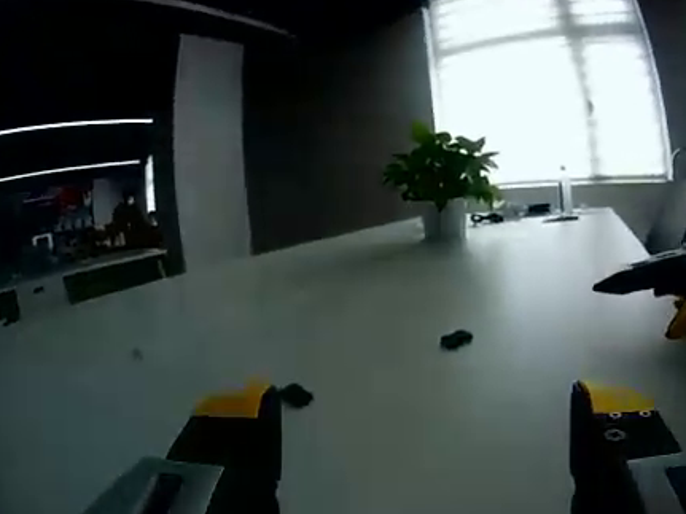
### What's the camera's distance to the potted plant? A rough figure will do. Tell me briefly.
Around 960 mm.

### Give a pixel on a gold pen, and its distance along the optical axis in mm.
I can't tell, because I don't see any gold pen.

